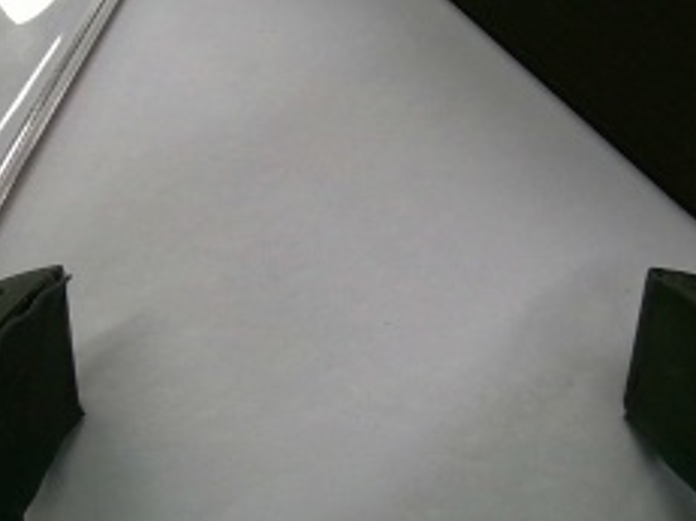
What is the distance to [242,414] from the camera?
0.099 m

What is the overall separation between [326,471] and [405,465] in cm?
1.2

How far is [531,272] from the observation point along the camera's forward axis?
113 millimetres

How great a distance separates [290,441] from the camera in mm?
98

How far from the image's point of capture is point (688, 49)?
100mm

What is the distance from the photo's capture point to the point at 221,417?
0.099 meters

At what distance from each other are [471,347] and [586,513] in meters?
0.028

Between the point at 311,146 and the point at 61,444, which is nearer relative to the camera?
the point at 61,444

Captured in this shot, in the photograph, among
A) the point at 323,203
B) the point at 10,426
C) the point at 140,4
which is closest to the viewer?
the point at 10,426

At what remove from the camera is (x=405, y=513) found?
0.309 ft

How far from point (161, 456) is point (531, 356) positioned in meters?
0.060

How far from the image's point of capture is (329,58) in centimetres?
13.3

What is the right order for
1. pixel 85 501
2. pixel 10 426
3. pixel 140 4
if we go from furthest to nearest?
pixel 140 4 → pixel 85 501 → pixel 10 426

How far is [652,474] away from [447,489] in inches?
1.19

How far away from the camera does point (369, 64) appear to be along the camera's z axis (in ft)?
0.436

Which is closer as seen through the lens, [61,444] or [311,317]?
[61,444]

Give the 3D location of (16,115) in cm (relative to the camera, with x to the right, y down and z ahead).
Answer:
(-6.5, -2.8, 12.2)

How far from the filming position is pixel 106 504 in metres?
0.092

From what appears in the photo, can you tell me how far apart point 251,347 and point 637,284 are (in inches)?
2.56

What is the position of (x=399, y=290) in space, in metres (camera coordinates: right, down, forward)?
(0.008, 0.005, 0.110)

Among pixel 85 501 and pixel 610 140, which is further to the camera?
pixel 610 140

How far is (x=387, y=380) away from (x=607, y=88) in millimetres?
64

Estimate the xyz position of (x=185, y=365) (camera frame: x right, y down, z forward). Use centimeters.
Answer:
(-2.6, 1.7, 10.2)
